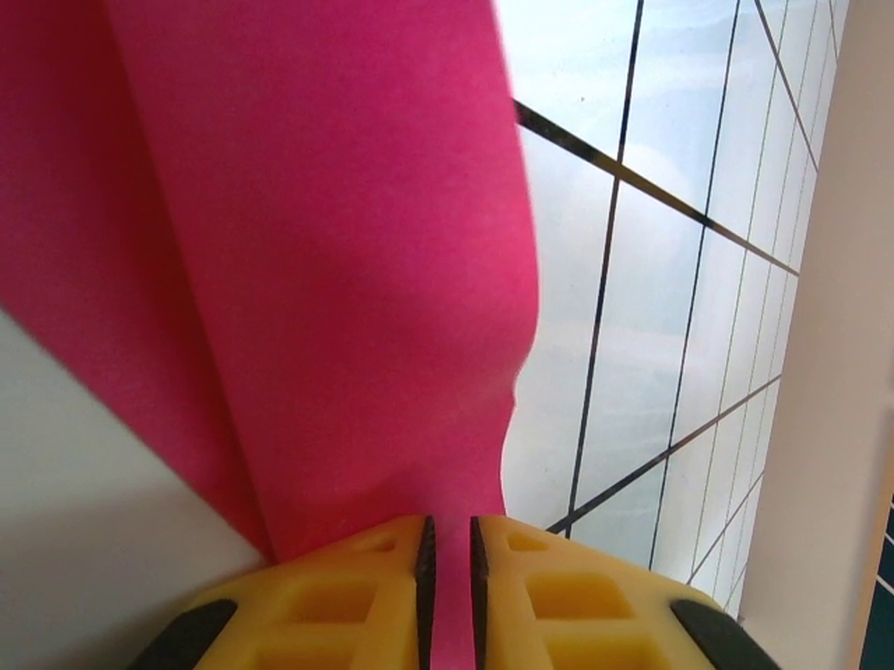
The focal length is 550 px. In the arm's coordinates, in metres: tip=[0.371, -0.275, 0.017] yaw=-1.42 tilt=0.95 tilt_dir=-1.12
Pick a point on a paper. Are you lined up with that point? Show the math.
Paper: at (321, 279)
Going straight down, the gripper lands at: (426, 528)
Gap right in the picture ≈ -0.018 m
Gap up in the picture ≈ 0.045 m
Picture right, in the arm's axes = (cos(yaw), sin(yaw)) = (cos(-1.42), sin(-1.42)) = (0.150, -0.989)
Picture up, in the arm's axes = (-sin(yaw), cos(yaw)) = (0.989, 0.150)
Move = gap right × picture right + gap up × picture up = -0.018 × (0.150, -0.989) + 0.045 × (0.989, 0.150) = (0.042, 0.025) m
Target = tip + move = (0.371, -0.275) + (0.042, 0.025) = (0.413, -0.250) m
Length of the move = √(0.042² + 0.025²) = 0.049 m
Lined up (within 0.02 m)? 0.049 ≥ 0.02, so no
